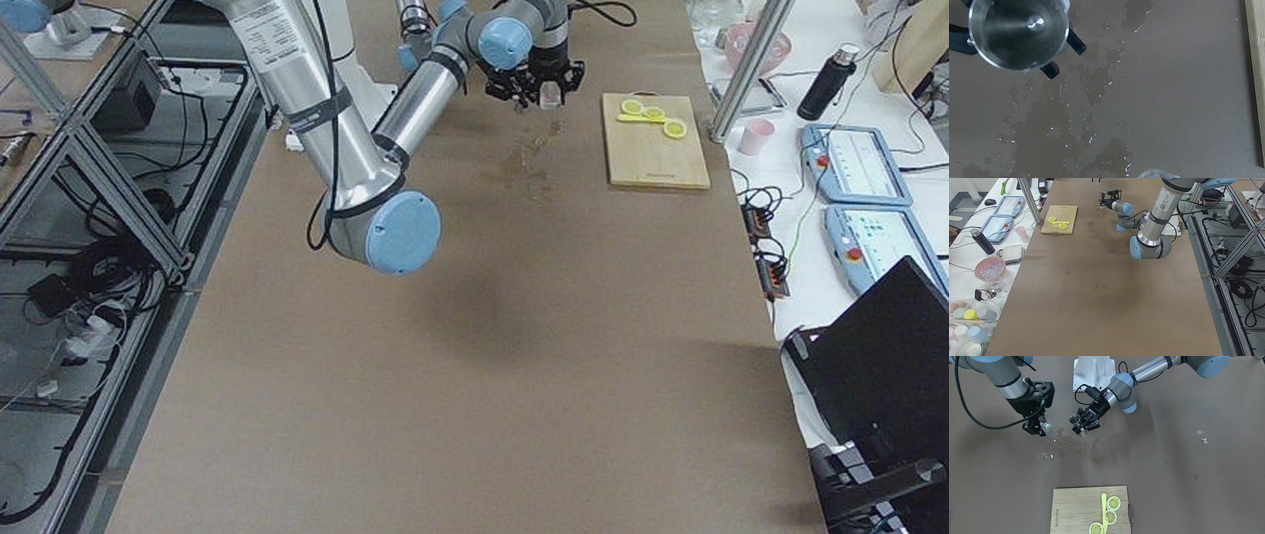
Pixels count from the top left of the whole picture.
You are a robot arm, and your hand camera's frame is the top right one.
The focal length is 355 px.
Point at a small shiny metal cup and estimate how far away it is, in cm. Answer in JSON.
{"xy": [1020, 22], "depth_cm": 18.2}
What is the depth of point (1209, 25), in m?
0.426
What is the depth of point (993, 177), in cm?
36.5
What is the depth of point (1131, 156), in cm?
38.7
